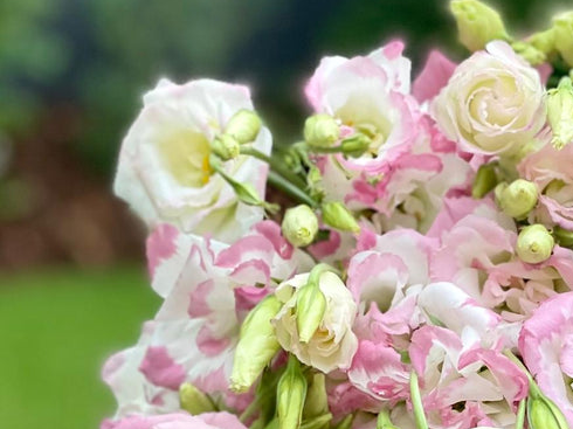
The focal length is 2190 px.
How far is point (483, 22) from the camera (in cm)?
86.5
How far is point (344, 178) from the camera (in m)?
0.829
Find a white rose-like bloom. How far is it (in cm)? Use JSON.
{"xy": [188, 160], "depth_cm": 86.6}
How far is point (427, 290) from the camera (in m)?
0.780
